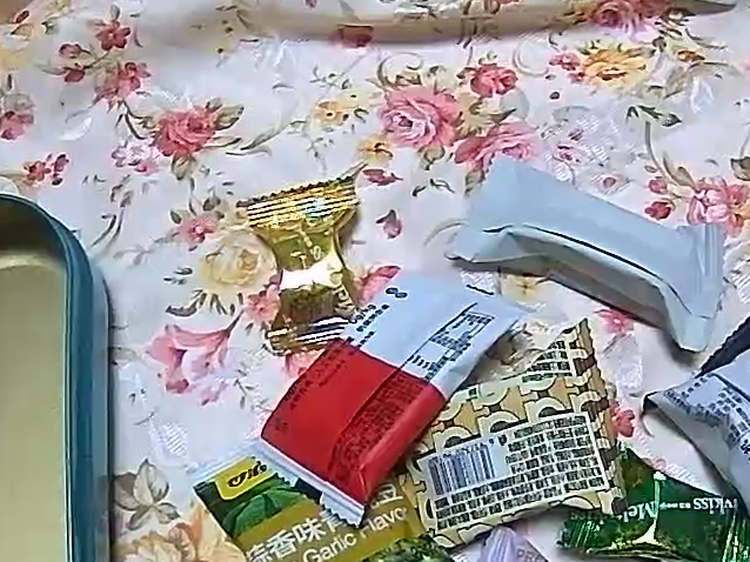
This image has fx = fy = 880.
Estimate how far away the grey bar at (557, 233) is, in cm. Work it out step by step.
Real size ≈ 8.3 cm
Opposite edges: (468, 198), (724, 299)
Size in the image = √((724 - 468)² + (299 - 198)²) = 275 px
Depth = focal length · real size / size in the image = 880 · 8.3 / 275 = 26.6 cm
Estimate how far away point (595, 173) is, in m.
0.28
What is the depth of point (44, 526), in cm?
25.0
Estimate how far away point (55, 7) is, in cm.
30.3
